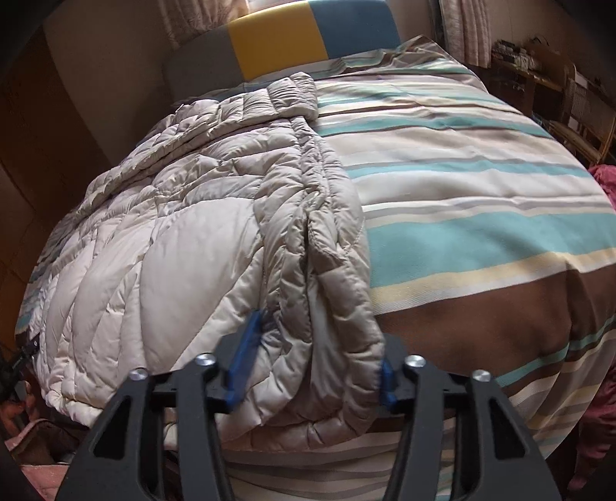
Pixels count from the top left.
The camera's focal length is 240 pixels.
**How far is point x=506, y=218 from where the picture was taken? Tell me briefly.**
Roughly 0.127m from the viewpoint.

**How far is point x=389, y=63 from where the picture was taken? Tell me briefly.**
Roughly 0.651m from the viewpoint.

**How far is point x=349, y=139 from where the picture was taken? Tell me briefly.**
Roughly 0.239m from the viewpoint.

